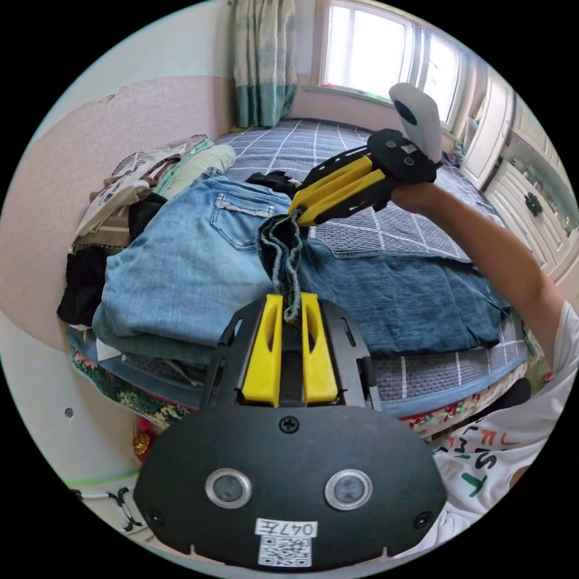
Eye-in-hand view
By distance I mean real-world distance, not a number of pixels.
> How much is the distance from the point at x=253, y=144 to the point at x=233, y=195?
844 mm.
> From the camera's viewpoint, is the point at x=233, y=195 closer in than the point at x=253, y=144?
Yep.
> Which lies at a shorter distance from the camera: the point at x=151, y=218 or the point at x=172, y=288?
The point at x=172, y=288.
> what is distance of the point at x=344, y=259 to the camera
387 mm.
> what is distance between the point at x=357, y=315 and the point at x=172, y=288
318 mm.
> Okay, the point at x=357, y=315 versus the point at x=383, y=268: which one's closer to the camera?
The point at x=357, y=315.
> how far away is the point at x=151, y=218 from the point at x=383, y=268
543 mm.
